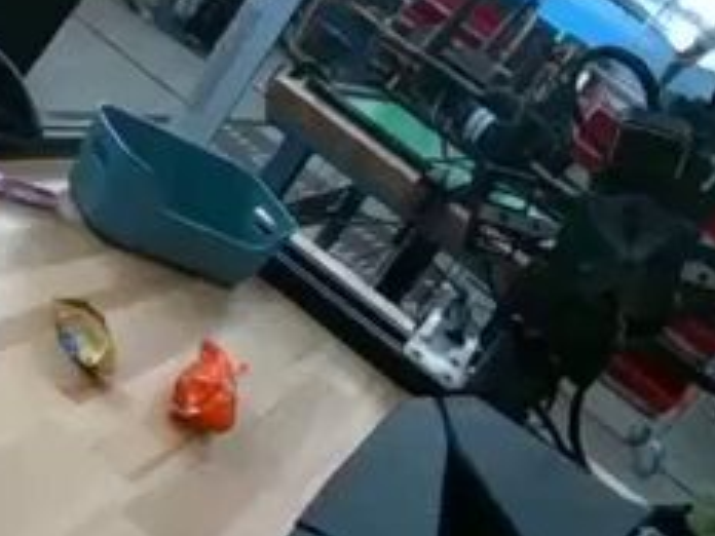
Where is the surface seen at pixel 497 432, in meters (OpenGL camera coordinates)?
(0.013, -0.016, -0.095)

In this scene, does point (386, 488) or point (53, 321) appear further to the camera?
point (53, 321)

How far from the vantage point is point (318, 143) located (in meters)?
1.883

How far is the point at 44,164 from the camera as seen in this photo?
694 mm

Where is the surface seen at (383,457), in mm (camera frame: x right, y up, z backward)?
(2, -17, -89)

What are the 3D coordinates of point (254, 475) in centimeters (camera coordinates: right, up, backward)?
(-5.3, -10.7, -51.4)

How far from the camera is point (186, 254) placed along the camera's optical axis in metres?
0.686

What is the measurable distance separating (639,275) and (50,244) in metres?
0.344

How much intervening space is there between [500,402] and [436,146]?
1.506 meters

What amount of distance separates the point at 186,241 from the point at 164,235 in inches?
0.62

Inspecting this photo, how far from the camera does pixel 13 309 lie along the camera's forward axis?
50.4 centimetres

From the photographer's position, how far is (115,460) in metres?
0.449

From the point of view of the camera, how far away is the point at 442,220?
1.852 meters

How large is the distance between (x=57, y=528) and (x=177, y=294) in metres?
0.282

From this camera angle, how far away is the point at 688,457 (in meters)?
5.336

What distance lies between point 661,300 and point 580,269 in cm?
5.0

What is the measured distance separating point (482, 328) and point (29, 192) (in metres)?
0.442

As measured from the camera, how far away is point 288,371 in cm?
66.2

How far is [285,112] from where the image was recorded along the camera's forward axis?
74.57 inches
